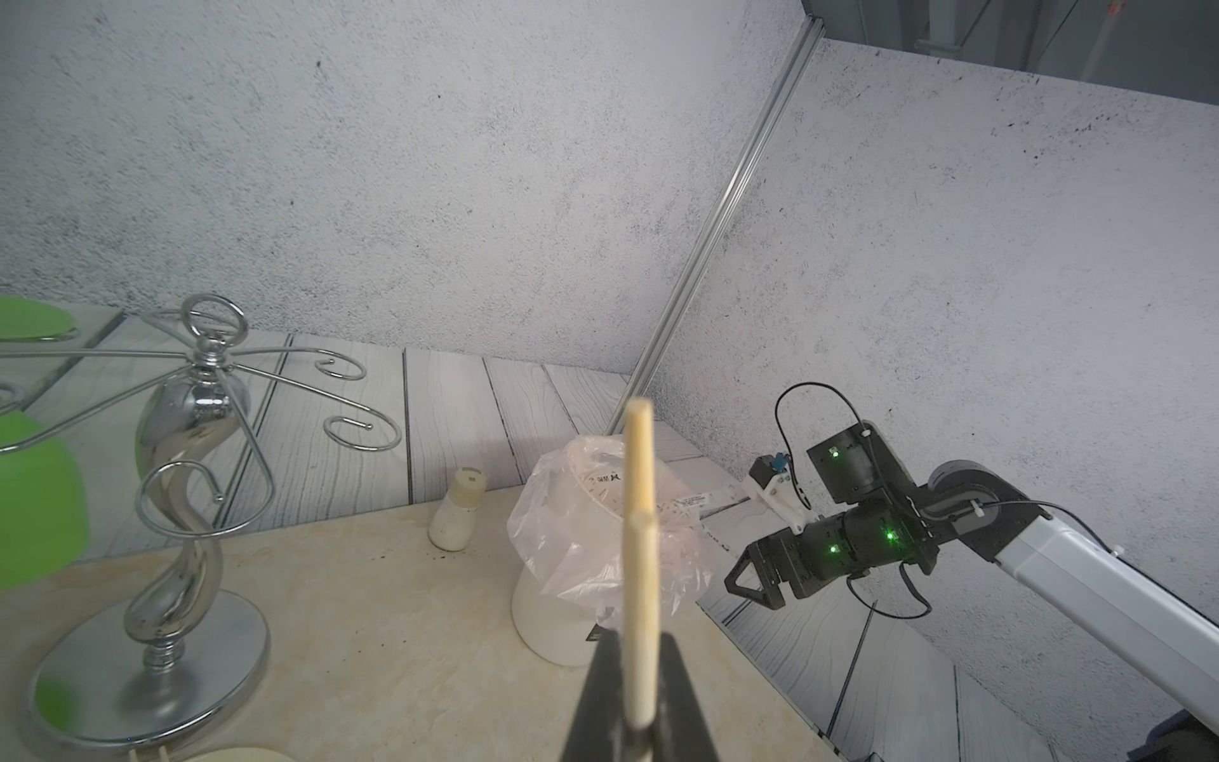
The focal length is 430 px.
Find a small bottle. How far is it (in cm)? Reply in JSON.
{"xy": [451, 530], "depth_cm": 62.4}
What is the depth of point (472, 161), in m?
0.505
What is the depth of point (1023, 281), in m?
0.590
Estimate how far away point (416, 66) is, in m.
0.423
